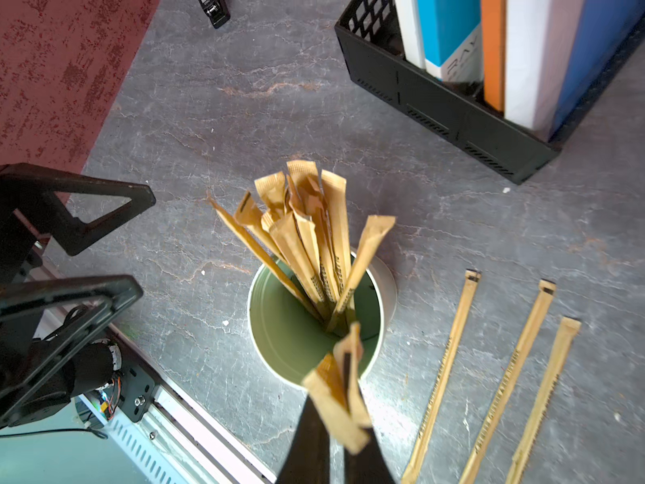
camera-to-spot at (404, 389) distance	12.5in
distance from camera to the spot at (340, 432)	2.8in
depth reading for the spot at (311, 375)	3.5in
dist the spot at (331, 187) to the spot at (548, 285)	11.0in
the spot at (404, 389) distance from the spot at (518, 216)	8.9in
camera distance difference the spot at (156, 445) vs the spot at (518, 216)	4.8in
